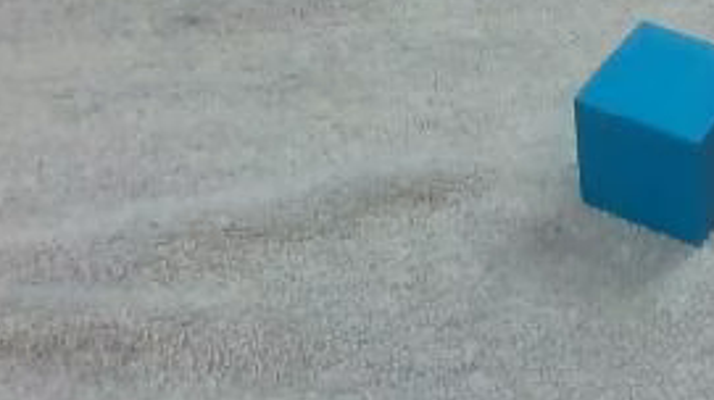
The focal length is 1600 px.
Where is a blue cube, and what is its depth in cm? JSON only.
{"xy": [670, 130], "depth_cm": 41.9}
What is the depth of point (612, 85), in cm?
43.1
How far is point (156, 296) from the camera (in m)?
0.43
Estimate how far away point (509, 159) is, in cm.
46.8
